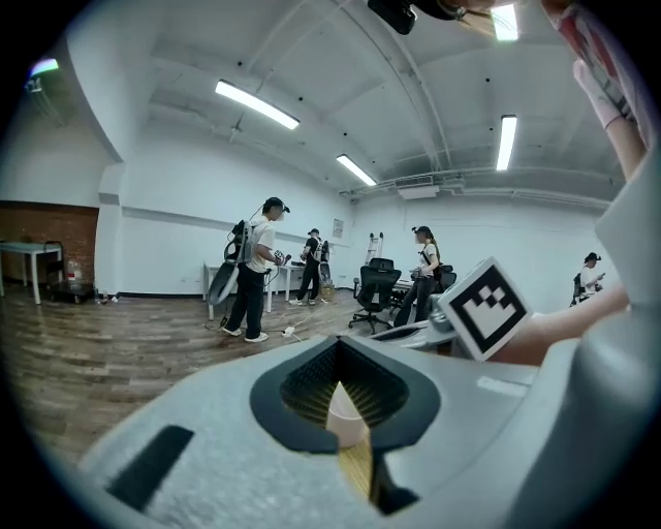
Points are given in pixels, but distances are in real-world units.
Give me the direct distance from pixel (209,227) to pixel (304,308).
Around 2.35 meters.

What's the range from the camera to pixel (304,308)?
Around 2.89 meters.

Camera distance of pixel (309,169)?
Around 3.58 meters.

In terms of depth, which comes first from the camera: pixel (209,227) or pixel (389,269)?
Pixel (389,269).

